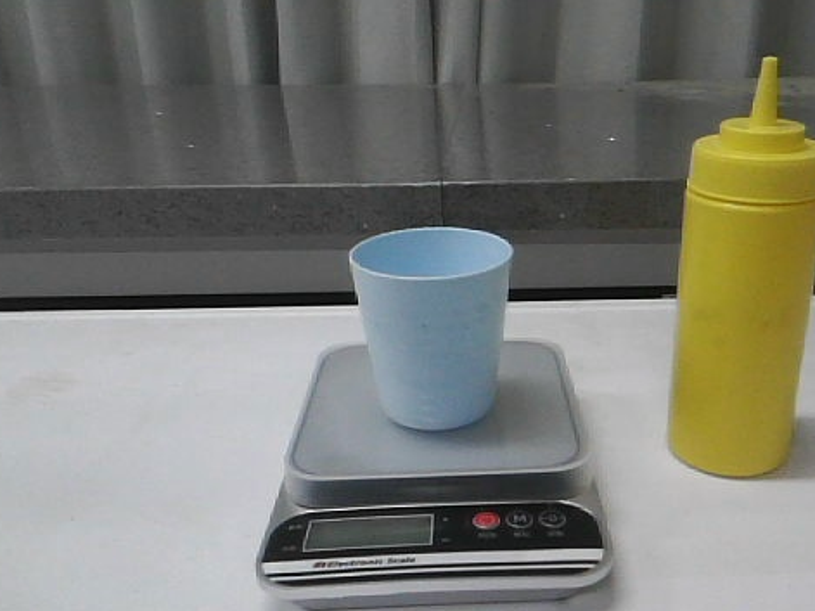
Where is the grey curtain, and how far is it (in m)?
(14, 19), 1.264 m
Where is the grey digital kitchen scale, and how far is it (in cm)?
(376, 511), 37.7 cm
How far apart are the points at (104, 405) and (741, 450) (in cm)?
37.5
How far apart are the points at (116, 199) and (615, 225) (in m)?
0.370
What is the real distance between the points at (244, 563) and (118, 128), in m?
1.110
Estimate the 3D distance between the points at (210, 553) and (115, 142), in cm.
108.1
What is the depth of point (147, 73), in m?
1.240
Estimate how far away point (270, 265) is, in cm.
66.2
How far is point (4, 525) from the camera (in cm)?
40.6
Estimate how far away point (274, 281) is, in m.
0.669
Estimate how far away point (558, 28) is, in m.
1.236
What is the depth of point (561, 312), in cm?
64.9
